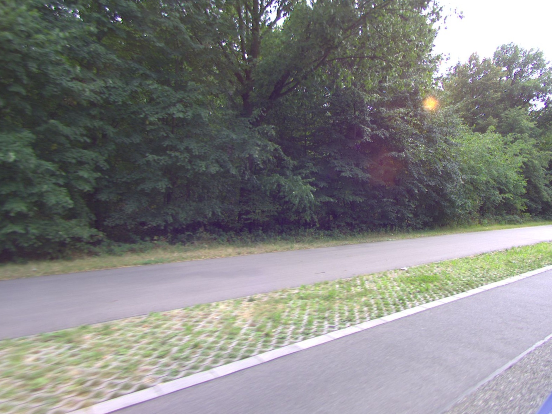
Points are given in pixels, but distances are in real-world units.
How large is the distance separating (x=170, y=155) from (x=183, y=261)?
4.24 metres

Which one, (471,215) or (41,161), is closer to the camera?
(41,161)

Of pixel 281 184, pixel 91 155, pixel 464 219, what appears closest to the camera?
pixel 91 155

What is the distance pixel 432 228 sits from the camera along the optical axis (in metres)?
17.9

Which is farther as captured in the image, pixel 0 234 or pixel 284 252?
pixel 284 252

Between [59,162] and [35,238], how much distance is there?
6.16 ft

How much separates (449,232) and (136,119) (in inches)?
562

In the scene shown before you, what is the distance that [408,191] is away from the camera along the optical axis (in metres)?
17.0

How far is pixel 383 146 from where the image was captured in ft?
60.1

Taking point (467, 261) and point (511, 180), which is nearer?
point (467, 261)

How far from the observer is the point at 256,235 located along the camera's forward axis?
1275cm

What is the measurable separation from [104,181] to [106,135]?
212cm

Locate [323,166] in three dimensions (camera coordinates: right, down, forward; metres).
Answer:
(2.15, -1.75, 15.75)

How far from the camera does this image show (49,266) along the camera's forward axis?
7.69 metres

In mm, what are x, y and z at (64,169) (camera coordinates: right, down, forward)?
(-5436, -925, 9290)

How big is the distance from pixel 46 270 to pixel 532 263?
11.3 m

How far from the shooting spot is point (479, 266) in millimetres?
8204

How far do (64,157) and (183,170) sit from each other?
12.0 ft

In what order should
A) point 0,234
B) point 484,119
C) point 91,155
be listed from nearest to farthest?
1. point 0,234
2. point 91,155
3. point 484,119

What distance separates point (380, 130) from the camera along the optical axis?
14823 millimetres

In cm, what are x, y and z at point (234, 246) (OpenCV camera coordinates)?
(-131, 117, 1103)

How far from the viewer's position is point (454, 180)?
1959 centimetres

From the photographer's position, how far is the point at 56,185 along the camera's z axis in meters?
8.50
